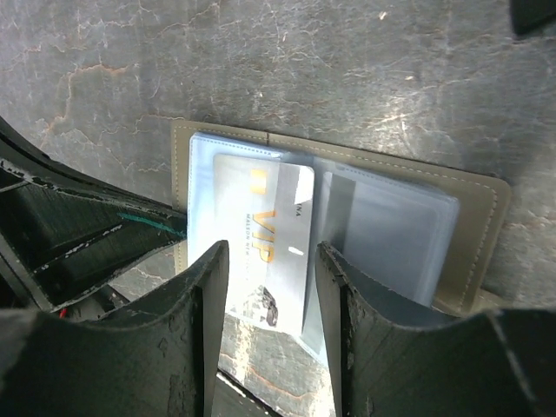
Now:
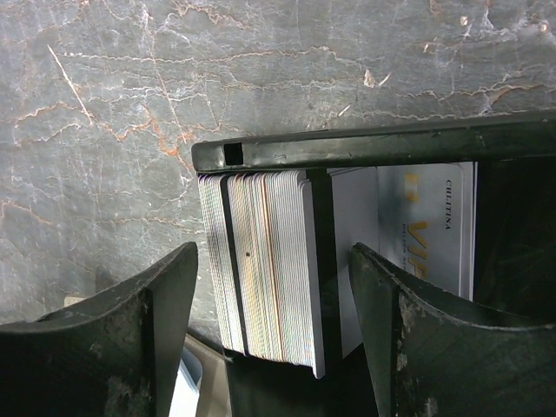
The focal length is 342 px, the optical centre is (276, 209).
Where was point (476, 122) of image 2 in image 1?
moved
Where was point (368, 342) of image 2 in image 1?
on the gripper
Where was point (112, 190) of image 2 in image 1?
out of view
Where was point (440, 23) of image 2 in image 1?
out of view
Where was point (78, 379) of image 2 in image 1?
on the gripper
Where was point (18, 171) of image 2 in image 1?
[85, 12]
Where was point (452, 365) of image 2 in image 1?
on the gripper
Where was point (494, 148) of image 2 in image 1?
moved
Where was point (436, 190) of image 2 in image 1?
moved
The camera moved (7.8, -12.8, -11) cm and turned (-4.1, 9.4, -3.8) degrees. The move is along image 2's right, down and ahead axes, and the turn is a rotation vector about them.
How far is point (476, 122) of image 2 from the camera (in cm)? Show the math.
Same point in image 1: it moved, so can't triangulate
Depth by eye ≈ 7.8 cm
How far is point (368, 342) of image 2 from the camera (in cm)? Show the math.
Same point in image 1: it moves with the camera, so can't triangulate
Depth by eye ≈ 11.7 cm
